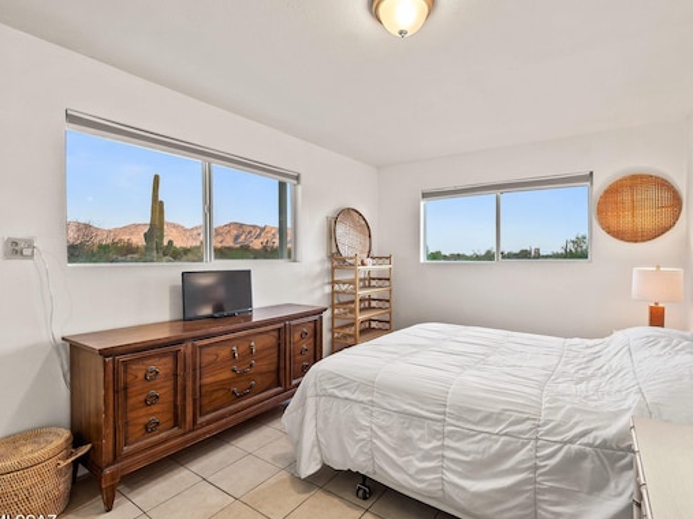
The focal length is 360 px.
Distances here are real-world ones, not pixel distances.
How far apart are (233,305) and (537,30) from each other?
263cm

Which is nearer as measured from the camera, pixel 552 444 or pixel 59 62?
pixel 552 444

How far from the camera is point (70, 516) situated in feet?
6.24

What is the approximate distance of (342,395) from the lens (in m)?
1.92

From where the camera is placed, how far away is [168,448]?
6.97ft

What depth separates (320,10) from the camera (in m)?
1.68

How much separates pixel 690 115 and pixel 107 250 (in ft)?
14.6

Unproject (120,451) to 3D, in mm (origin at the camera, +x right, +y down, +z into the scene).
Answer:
(-1150, 992, 1953)

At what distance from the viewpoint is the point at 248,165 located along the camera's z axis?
3143 mm

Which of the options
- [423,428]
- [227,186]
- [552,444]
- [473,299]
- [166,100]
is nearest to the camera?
[552,444]

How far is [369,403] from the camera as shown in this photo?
1.81 m

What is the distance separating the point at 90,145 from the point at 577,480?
3077 millimetres

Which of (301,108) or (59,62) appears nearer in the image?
(59,62)

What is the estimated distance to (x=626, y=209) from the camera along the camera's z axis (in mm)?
2993

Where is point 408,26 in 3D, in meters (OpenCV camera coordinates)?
(0.29, -1.07, 1.60)

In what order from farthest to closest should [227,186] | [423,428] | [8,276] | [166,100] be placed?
[227,186] > [166,100] > [8,276] > [423,428]

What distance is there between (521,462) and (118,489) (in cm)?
214

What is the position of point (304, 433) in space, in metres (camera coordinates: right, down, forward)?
(-0.22, 0.96, 1.99)

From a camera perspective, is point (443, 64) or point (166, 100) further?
point (166, 100)

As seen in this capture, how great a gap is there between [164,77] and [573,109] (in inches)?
117

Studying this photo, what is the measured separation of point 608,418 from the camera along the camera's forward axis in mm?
1282

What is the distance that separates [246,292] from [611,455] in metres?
2.50

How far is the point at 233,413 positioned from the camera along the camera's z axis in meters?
2.45
